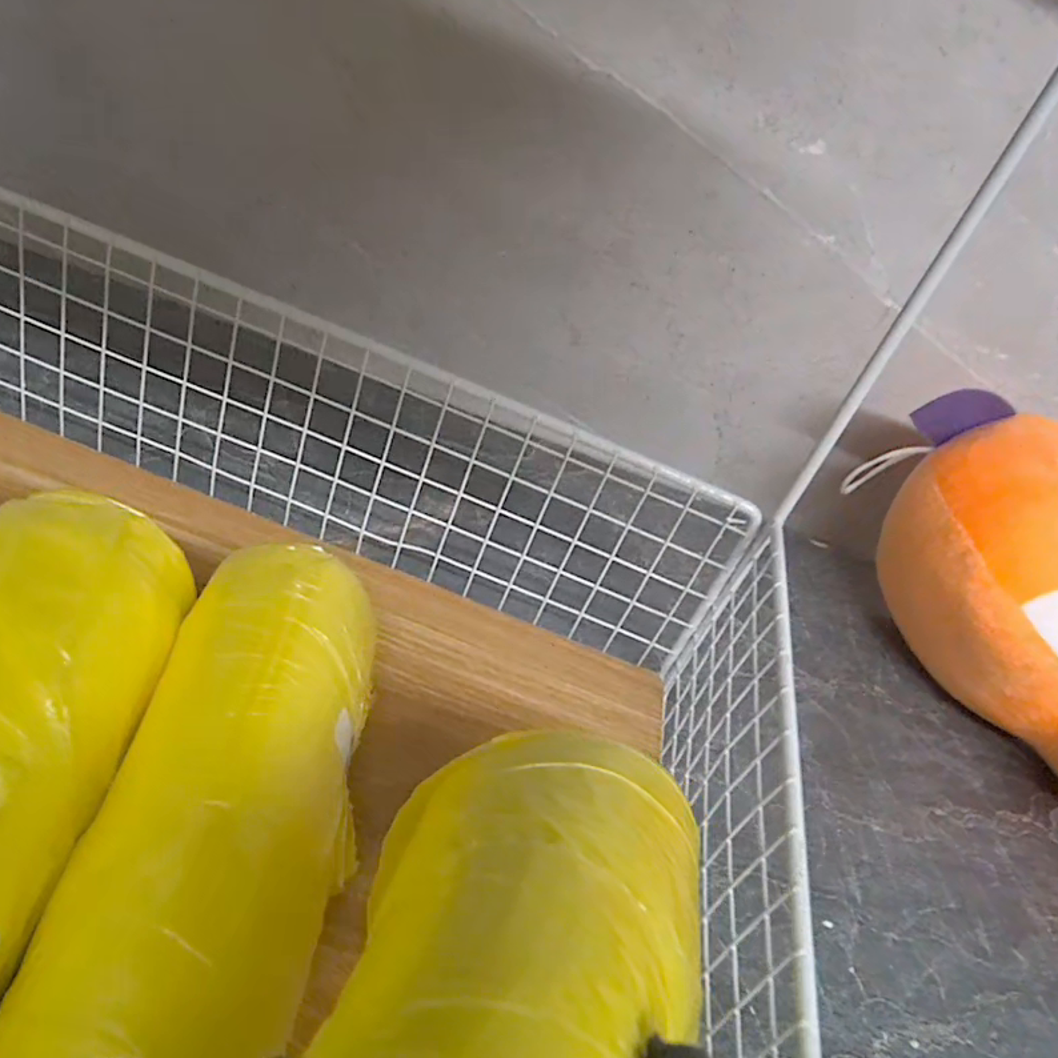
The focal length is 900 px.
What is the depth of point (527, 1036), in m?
0.079
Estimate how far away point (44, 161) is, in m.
0.403
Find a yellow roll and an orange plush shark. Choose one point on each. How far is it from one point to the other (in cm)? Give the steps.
Yellow roll: pixel (165, 970), depth ~ 14.6 cm
Orange plush shark: pixel (1045, 588), depth ~ 32.0 cm
Difference across the image ~ 26.1 cm
Depth difference = 32.0 - 14.6 = 17.4 cm
Distance = sqrt(difference across the image**2 + depth difference**2) = sqrt(26.1**2 + 17.4**2) = 31.4 cm
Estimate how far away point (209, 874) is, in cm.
16.0
